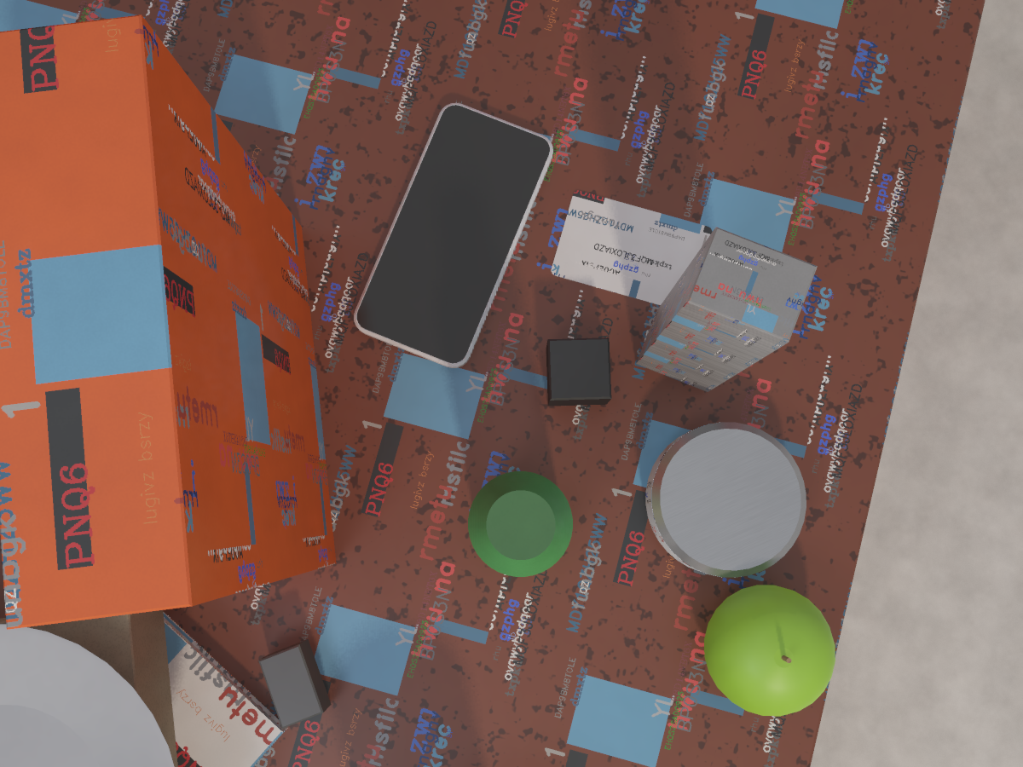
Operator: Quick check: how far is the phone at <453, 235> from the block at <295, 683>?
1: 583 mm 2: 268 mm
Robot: 2
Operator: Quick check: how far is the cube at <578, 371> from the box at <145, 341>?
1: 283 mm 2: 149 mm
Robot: 1
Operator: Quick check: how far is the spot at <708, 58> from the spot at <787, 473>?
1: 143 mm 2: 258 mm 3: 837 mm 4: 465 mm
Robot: 2
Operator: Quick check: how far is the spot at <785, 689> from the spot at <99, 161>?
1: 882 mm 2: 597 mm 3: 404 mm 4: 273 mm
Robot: 3
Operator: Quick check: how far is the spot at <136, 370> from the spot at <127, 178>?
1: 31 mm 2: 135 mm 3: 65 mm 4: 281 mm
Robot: 3
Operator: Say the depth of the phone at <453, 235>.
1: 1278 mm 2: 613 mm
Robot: 2
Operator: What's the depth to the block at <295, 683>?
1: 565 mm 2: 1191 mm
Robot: 1
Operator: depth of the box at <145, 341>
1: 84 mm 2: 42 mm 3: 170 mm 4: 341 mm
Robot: 4
